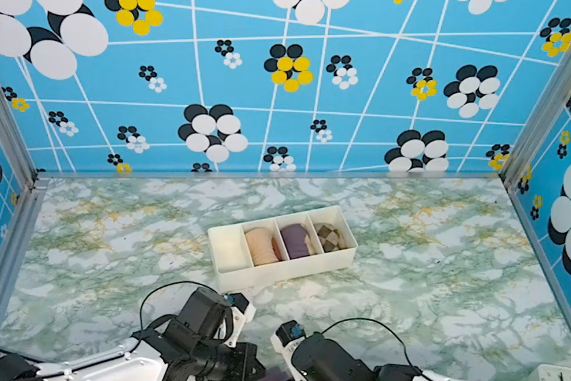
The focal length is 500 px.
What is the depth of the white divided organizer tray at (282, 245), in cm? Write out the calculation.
Physical size ≈ 13.4 cm
Opposite edges: (274, 215), (289, 275)
Size in pixels = sqrt((289 - 274)^2 + (275 - 215)^2) = 62 px
Distance = focal length * physical size / size in pixels = 500 * 13.4 / 62 = 108.1 cm
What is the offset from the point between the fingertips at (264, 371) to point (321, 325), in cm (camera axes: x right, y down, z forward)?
11.6, -5.5, 11.2
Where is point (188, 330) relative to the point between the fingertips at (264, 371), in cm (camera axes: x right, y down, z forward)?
-11.5, -10.3, -15.7
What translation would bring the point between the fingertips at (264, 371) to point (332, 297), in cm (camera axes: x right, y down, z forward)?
14.6, -10.2, 15.4
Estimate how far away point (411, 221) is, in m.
1.13
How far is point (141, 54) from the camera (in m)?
1.02
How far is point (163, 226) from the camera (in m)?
1.13
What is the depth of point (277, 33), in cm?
100.3
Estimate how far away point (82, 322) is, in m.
0.98
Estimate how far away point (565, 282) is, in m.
1.07
